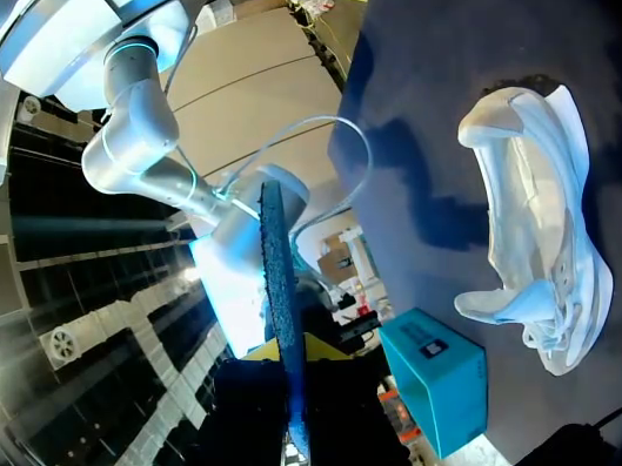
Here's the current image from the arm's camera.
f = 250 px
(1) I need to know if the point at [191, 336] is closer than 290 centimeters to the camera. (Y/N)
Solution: N
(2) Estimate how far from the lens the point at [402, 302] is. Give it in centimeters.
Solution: It's 82 centimeters away.
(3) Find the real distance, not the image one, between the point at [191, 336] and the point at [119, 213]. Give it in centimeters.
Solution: Straight line: 373 centimeters.
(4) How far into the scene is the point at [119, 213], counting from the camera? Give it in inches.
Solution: 187 inches from the camera.
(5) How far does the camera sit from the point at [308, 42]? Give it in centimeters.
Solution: About 207 centimeters.
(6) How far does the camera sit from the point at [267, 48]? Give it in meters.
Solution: That's 2.02 meters.
